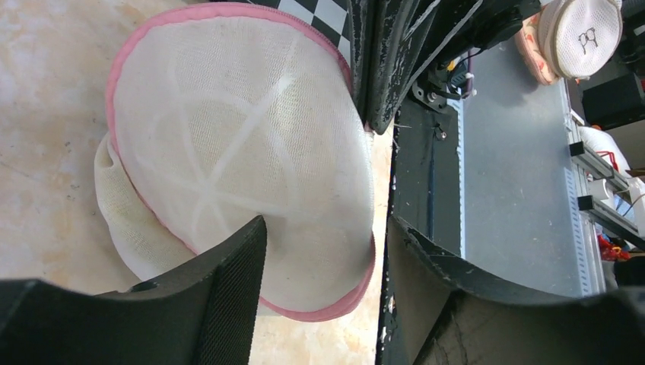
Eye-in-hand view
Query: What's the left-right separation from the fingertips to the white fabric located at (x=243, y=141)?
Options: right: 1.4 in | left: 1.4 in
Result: left: 1.4 in
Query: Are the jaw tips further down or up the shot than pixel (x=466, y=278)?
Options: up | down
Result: up
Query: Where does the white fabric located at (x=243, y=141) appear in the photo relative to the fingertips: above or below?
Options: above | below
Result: above
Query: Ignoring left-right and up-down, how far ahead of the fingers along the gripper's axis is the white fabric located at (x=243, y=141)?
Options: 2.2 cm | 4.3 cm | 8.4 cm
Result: 2.2 cm
